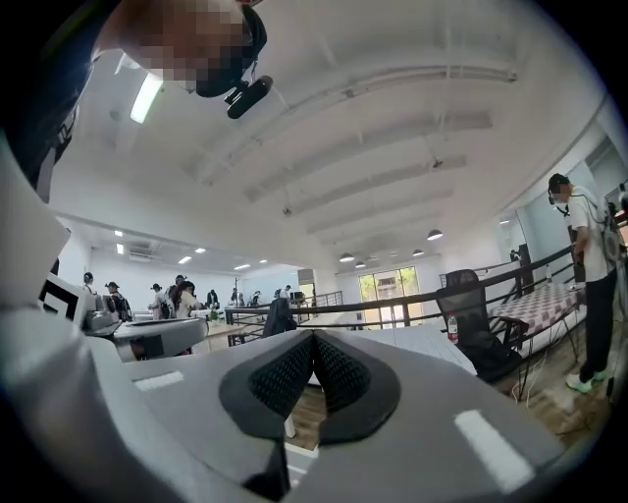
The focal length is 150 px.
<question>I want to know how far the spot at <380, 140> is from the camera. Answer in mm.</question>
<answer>2115</answer>
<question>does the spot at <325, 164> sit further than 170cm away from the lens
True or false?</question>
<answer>true</answer>
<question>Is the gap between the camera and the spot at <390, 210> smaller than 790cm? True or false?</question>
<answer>true</answer>
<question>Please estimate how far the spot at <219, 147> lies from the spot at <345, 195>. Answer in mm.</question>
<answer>2843</answer>
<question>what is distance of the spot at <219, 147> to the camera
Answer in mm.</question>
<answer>1727</answer>
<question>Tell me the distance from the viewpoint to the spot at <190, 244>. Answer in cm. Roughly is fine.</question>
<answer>215</answer>
